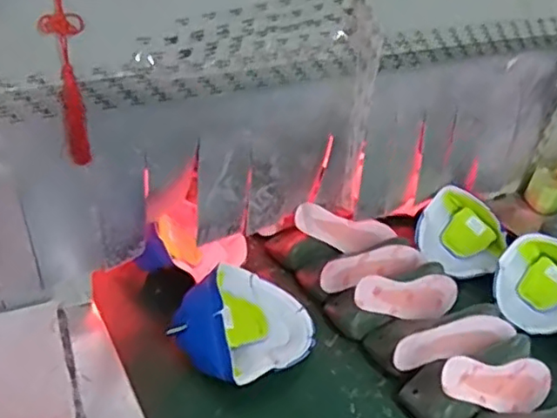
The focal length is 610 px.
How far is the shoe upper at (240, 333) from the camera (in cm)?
85.3
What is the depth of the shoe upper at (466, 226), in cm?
111.5
